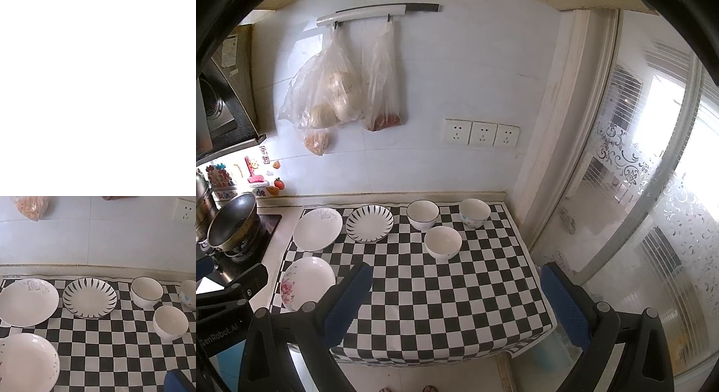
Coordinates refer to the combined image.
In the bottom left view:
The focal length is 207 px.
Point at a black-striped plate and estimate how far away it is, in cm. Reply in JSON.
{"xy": [89, 297], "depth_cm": 62.4}
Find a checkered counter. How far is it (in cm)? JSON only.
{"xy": [111, 384], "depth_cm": 45.2}
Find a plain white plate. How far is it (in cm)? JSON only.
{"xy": [27, 302], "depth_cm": 60.8}
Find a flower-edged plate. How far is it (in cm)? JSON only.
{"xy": [23, 367], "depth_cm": 46.6}
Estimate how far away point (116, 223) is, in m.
0.555
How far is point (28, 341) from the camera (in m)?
0.497
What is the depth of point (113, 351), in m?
0.508
